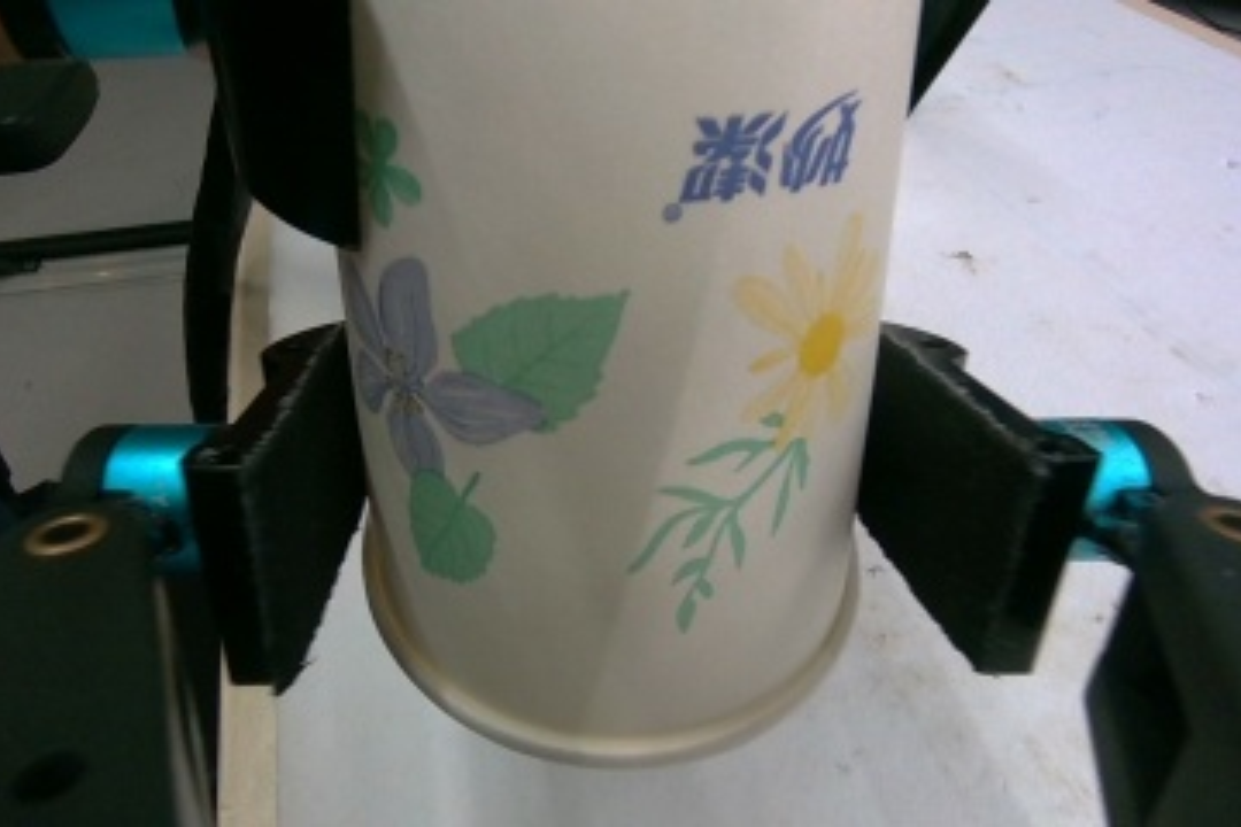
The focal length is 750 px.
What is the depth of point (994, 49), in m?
0.41
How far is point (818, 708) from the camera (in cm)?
17.2
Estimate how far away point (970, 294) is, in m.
0.27
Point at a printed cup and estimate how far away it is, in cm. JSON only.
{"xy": [611, 277], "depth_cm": 6.7}
